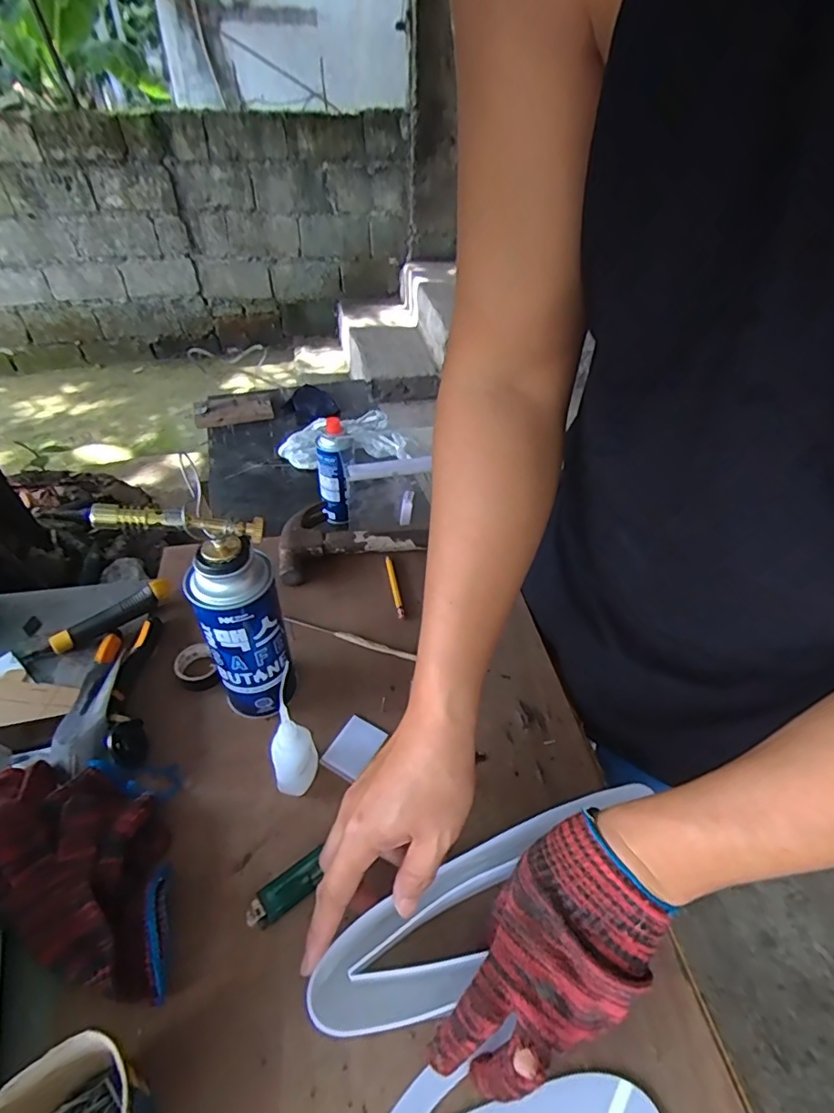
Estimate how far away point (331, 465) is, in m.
0.92
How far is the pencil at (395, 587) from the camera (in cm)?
61.8
